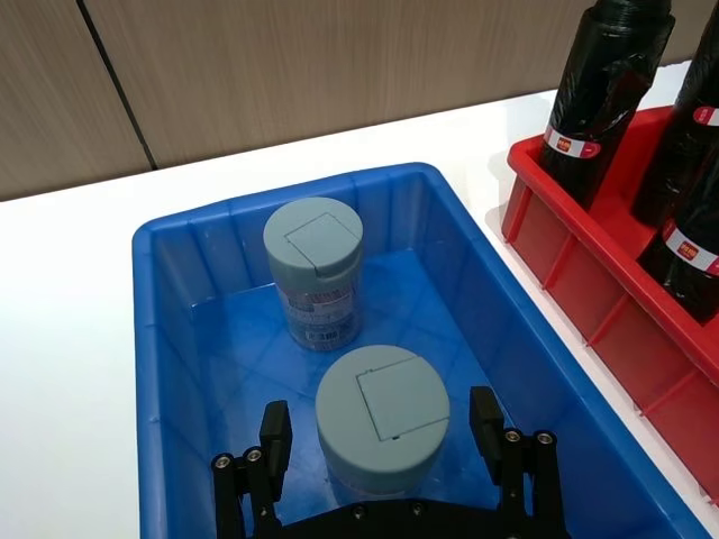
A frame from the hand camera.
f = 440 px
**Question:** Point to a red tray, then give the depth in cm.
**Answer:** 562,225, 26 centimetres

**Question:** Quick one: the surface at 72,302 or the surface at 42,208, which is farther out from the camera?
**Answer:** surface at 42,208

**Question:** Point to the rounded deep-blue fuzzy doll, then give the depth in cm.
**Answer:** No rounded deep-blue fuzzy doll in this image

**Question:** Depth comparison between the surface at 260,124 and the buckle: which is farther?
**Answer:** Not in this picture

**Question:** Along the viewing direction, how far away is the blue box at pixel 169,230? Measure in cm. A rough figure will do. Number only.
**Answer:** 24

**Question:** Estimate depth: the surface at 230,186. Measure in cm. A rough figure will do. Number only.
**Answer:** 37

